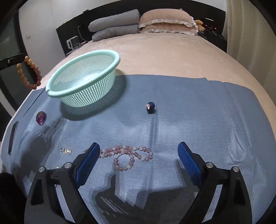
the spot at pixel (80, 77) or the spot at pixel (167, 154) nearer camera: spot at pixel (167, 154)
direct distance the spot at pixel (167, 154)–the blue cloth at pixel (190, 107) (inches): 4.1
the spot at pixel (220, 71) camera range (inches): 10.7
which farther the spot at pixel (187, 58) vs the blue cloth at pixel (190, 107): spot at pixel (187, 58)
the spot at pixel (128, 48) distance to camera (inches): 18.8
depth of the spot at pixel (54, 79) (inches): 8.4
